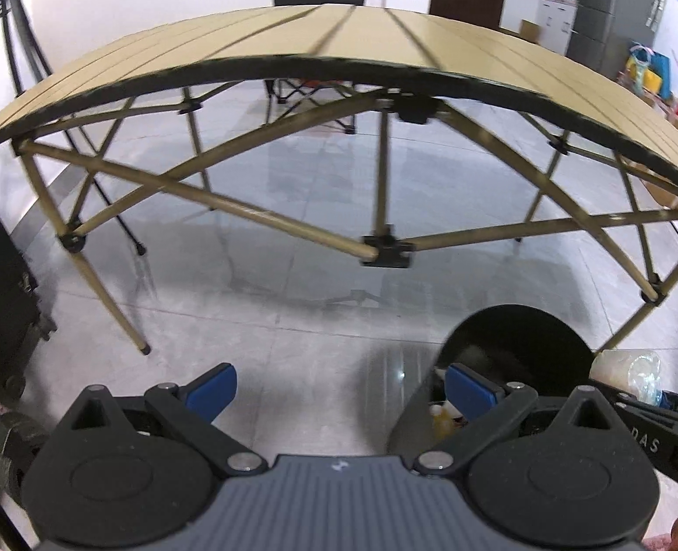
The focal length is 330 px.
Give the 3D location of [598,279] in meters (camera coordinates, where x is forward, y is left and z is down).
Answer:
(0.715, -0.739, 0.005)

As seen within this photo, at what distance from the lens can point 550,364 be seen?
1.077 ft

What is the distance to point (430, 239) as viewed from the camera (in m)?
0.30

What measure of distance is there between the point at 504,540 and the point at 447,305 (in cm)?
64.2

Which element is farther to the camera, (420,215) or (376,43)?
(420,215)

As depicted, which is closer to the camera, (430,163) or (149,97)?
(430,163)

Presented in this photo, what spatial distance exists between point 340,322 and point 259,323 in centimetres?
15.4

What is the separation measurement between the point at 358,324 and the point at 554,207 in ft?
2.67

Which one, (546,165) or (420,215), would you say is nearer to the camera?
(420,215)

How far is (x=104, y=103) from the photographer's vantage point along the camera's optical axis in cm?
13.7

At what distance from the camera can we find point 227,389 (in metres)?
0.12

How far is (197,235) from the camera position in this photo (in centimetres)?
74.9

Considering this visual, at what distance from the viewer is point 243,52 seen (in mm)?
134

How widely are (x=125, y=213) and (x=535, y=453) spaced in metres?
1.03

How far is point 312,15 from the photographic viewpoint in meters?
0.29

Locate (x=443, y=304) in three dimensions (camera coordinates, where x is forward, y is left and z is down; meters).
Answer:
(0.646, -0.214, 0.058)

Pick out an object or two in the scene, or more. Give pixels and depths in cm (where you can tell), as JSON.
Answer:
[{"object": "dark case", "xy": [9, 291]}, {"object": "tan folding table", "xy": [344, 38], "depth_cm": 16.6}, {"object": "bin", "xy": [523, 330], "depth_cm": 33.3}]

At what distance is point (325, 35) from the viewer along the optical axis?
0.564 feet
